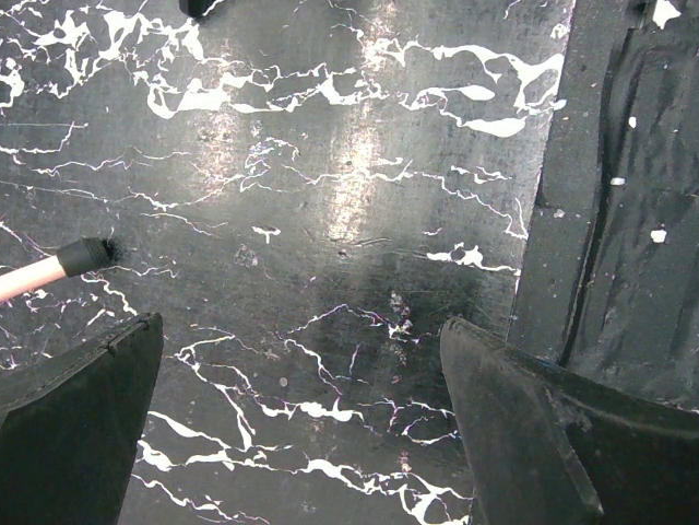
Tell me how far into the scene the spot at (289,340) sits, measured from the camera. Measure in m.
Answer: Close to 0.261 meters.
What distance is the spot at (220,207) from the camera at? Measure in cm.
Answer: The spot at (220,207) sits about 26.2 centimeters away.
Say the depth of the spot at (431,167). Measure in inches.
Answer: The spot at (431,167) sits about 9.4 inches away.
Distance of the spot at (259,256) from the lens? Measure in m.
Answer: I'd estimate 0.260 meters.
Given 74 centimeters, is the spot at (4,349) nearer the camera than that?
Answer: yes
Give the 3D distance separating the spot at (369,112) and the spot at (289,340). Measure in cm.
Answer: My estimate is 12.9 centimeters.
